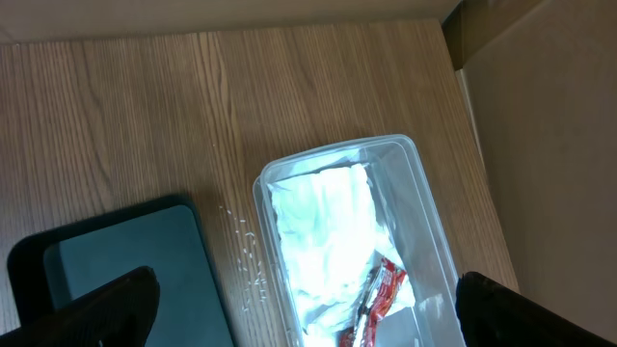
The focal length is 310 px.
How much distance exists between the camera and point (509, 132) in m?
0.470

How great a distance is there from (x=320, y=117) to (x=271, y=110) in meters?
0.072

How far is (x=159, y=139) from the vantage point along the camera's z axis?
15.85 inches

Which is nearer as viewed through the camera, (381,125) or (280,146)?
(280,146)

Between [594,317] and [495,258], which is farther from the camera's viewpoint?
[495,258]

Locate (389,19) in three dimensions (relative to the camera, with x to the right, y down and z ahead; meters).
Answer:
(0.135, -0.261, 0.525)

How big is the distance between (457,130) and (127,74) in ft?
1.628

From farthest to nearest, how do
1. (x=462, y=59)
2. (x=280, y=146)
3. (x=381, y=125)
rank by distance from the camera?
(x=462, y=59) > (x=381, y=125) > (x=280, y=146)

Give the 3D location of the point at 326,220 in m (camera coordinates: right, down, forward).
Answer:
(0.021, 0.057, 0.396)

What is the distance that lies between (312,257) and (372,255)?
0.252 ft

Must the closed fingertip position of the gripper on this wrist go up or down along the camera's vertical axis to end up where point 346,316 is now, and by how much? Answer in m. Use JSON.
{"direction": "down", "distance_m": 0.137}

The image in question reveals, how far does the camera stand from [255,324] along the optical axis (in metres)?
0.388

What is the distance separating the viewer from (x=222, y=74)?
0.438m

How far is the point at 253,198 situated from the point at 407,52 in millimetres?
348

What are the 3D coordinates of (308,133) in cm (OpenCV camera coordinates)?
(-0.2, -5.9, 45.1)

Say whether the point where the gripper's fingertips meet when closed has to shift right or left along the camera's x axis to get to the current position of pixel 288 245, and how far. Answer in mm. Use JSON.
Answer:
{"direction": "left", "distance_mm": 24}

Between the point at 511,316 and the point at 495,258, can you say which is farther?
the point at 495,258

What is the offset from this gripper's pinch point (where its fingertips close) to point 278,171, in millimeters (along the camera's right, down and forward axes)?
(-34, -38, 257)

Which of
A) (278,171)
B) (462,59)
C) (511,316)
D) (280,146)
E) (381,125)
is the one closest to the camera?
(511,316)

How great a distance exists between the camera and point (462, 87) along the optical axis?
0.547 m

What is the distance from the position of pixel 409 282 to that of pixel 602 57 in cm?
33.9

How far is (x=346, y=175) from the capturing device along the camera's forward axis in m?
0.416

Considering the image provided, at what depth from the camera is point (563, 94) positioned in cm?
38.8

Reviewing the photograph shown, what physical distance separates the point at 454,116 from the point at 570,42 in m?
0.172

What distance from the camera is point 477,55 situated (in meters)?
0.520

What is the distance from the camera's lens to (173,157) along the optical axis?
0.402 m

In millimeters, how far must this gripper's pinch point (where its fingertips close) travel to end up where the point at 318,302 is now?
309
